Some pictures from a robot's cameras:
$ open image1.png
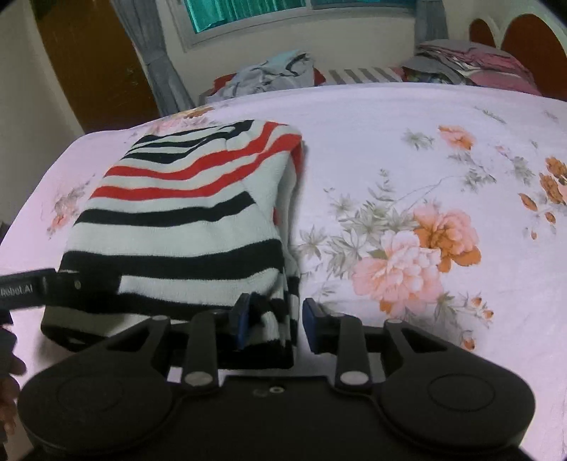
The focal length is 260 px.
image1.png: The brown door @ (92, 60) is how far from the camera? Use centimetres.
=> 125.4 centimeters
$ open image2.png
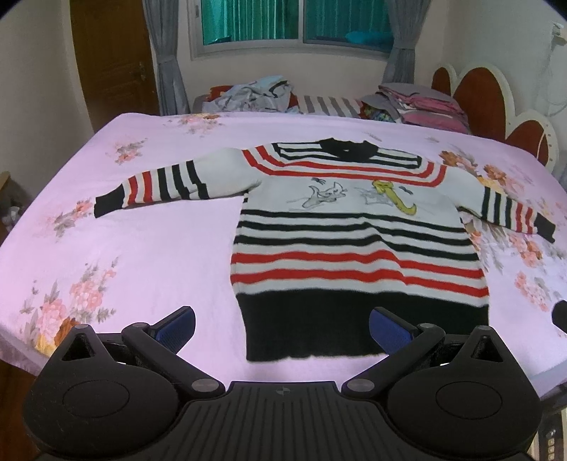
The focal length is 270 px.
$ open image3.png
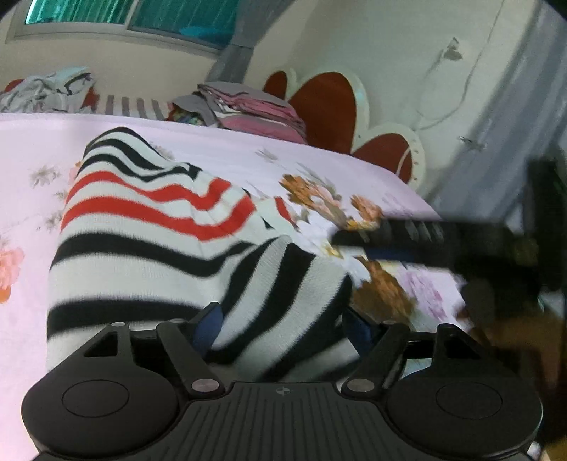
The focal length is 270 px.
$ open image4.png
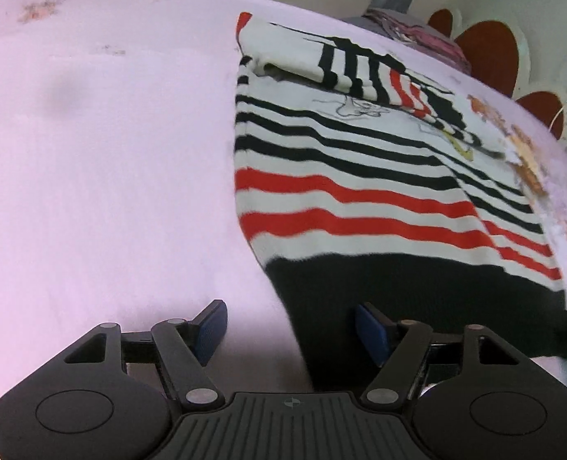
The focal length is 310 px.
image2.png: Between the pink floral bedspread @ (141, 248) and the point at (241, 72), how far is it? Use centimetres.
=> 196.6 centimeters
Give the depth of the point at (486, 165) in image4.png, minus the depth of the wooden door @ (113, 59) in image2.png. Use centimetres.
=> -112.8 centimeters
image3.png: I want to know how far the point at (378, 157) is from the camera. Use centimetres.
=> 114.6 centimeters
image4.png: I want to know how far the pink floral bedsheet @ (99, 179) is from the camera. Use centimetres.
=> 17.7 centimeters
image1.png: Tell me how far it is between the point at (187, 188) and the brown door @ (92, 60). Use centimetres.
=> 214.2 centimeters
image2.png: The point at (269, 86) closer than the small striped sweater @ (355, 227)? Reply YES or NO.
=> NO
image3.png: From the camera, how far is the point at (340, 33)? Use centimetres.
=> 130.6 centimeters
